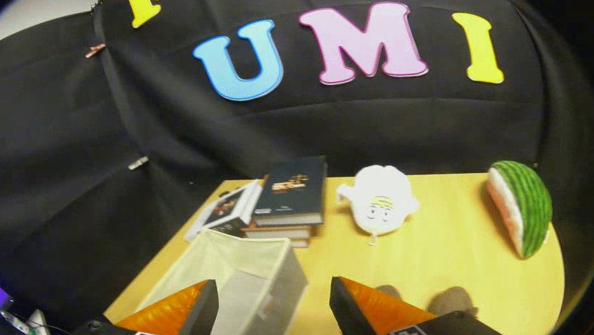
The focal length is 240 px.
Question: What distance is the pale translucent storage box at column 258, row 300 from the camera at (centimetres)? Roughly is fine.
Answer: ~25 centimetres.

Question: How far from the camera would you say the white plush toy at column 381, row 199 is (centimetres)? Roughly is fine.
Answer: ~49 centimetres.

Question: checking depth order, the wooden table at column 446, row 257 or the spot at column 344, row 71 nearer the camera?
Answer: The wooden table at column 446, row 257.

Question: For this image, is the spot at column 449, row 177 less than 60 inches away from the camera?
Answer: Yes.

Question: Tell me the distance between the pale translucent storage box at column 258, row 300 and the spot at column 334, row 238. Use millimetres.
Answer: ~324 millimetres.

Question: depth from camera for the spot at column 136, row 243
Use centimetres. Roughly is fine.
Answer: ~90 centimetres.

